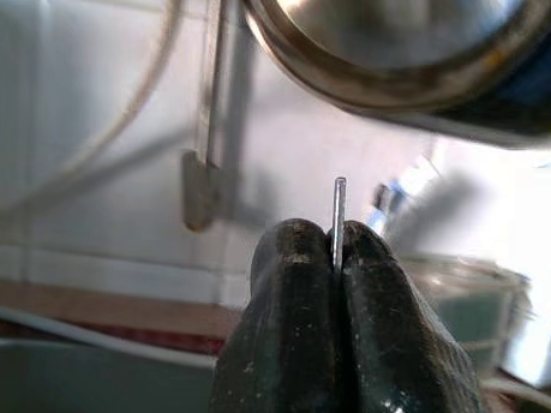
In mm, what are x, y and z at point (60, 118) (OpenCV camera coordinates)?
(-193, -80, 439)

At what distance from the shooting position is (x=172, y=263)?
48.0 centimetres

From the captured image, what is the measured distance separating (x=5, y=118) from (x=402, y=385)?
0.469 m

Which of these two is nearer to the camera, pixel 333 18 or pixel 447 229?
pixel 333 18

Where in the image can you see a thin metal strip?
[341,213]

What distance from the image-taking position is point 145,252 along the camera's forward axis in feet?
1.558

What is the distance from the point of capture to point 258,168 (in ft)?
1.516

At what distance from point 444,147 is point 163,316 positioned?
0.314m

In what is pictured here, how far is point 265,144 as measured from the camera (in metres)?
0.457

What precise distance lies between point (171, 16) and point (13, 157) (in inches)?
8.94

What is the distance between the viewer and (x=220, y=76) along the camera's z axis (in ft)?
1.370

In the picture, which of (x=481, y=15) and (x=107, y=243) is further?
(x=107, y=243)

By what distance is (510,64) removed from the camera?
388 mm

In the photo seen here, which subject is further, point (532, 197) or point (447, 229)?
point (447, 229)

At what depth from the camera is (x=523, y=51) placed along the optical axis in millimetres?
385

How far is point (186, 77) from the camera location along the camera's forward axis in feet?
1.426

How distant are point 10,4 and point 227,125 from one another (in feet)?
0.688

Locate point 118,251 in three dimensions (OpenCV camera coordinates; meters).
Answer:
(-0.152, 0.043, 0.472)
